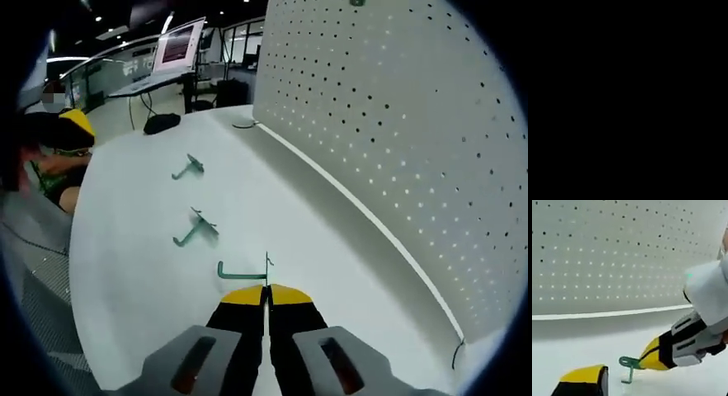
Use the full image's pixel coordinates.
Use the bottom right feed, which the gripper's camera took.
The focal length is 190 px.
> Which object, the white pegboard mounting plate at (582, 229) or the green hook assembly at (628, 365), has more distance to the camera?
Options: the green hook assembly | the white pegboard mounting plate
the white pegboard mounting plate
> What's the camera depth reading for the spot at (577, 316)?
Options: 231 mm | 417 mm
417 mm
> Estimate the camera's range to the spot at (562, 360).
Options: 295 mm | 2044 mm | 1072 mm | 562 mm
295 mm
> how far away is the spot at (552, 332) from the camera in this shot
Options: 352 mm | 1264 mm | 2395 mm | 667 mm
352 mm
